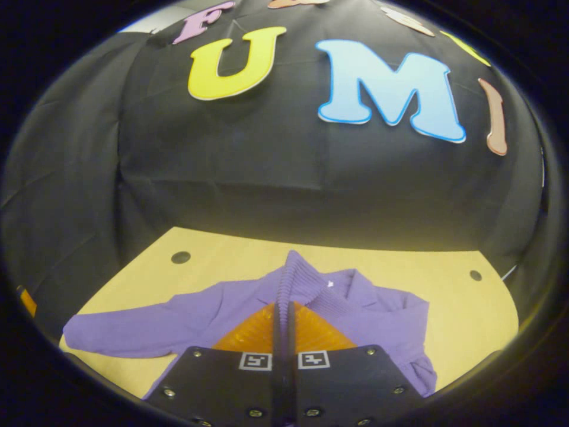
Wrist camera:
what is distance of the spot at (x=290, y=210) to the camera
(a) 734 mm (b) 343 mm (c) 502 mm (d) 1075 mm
c
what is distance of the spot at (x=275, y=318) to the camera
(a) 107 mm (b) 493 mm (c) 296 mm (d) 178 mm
a
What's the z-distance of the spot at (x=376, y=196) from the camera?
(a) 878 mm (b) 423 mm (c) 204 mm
b
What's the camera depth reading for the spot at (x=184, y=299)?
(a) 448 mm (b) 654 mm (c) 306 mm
c
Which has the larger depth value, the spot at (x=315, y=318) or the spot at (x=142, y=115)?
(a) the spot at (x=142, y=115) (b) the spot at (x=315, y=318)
a
